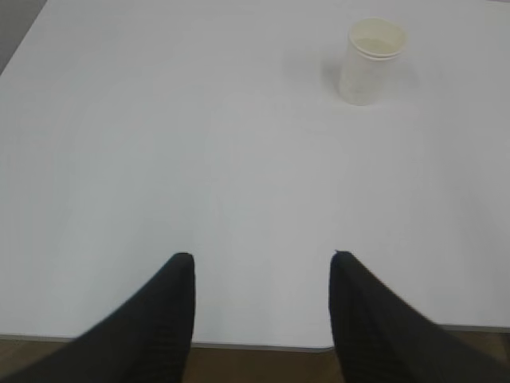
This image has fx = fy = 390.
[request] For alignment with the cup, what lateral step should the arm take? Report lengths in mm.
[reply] 126 millimeters right
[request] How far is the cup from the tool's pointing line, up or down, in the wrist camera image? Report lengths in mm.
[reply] 59 millimeters up
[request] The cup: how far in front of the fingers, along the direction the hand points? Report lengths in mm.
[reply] 347 millimeters
